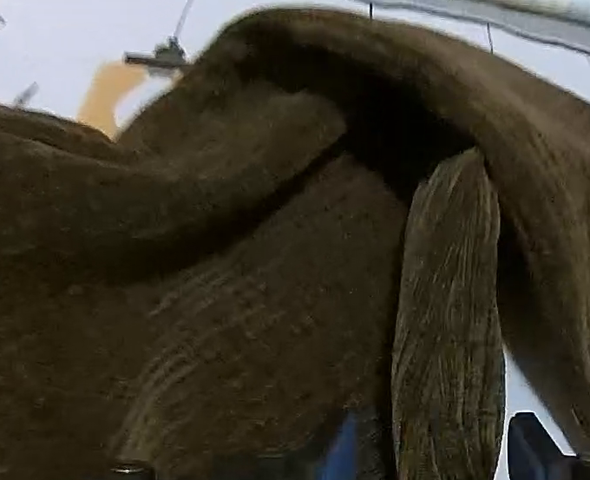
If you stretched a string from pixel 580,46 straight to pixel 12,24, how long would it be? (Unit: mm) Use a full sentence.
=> In the real scene, pixel 580,46 and pixel 12,24 are separated by 342 millimeters, point to point.
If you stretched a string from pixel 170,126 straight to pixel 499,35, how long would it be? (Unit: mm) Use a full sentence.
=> In the real scene, pixel 170,126 and pixel 499,35 are separated by 228 millimeters, point to point.
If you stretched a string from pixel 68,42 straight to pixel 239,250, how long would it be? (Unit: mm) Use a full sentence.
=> In the real scene, pixel 68,42 and pixel 239,250 are separated by 176 millimeters, point to point.
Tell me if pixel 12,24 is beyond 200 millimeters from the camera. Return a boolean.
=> true
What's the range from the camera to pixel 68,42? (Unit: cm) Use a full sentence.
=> Pixel 68,42 has a depth from the camera of 31.6 centimeters.
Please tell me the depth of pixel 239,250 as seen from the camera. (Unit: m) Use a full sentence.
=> Pixel 239,250 lies at roughly 0.218 meters from the camera.
